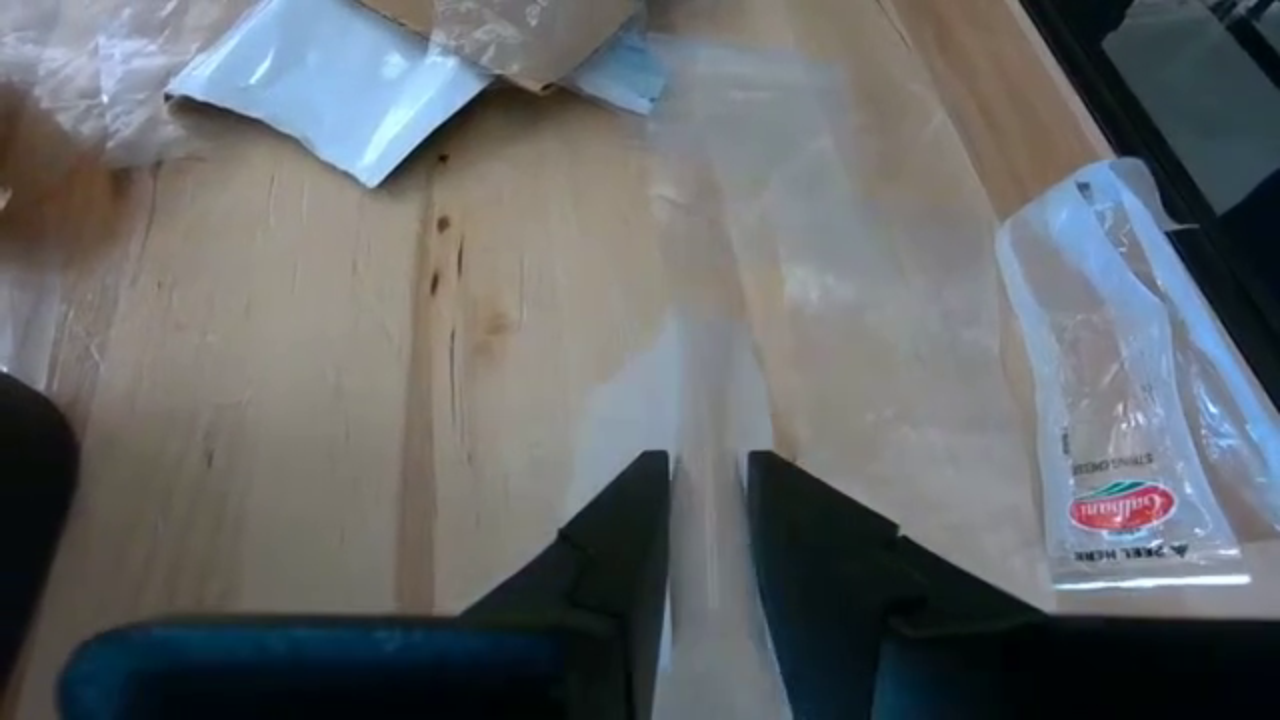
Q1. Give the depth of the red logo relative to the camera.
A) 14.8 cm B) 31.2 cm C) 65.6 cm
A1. A

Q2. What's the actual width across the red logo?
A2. 1.2 cm.

